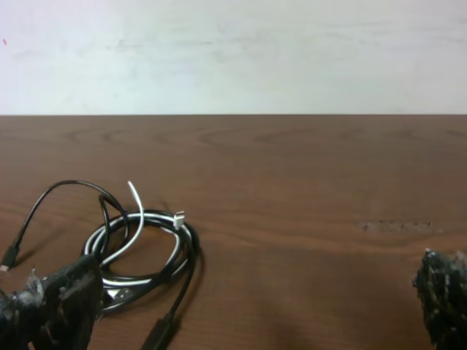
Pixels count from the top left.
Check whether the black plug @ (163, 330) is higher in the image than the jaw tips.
no
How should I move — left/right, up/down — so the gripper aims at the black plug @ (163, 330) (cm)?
7.2 left; 14.7 down
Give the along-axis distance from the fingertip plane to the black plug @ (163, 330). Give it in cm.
10.4
